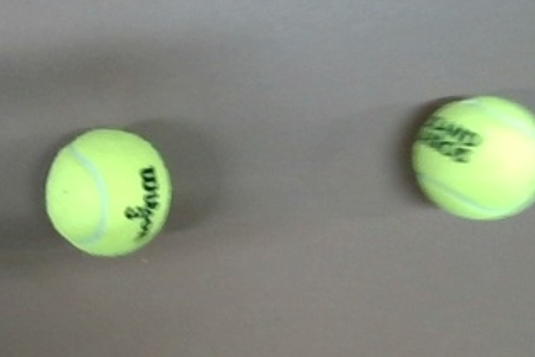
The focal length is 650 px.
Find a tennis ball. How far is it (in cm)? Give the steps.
Pixel: (106, 182)
Edges: (108, 130), (108, 255)
Apparent span = 255 - 130 = 125 px
Real span ≈ 6.5 cm
Distance from the camera = focal length * real span / apparent span = 650 * 6.5 / 125 = 33.8 cm
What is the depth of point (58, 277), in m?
0.399
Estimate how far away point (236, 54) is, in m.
0.375
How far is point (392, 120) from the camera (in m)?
0.385
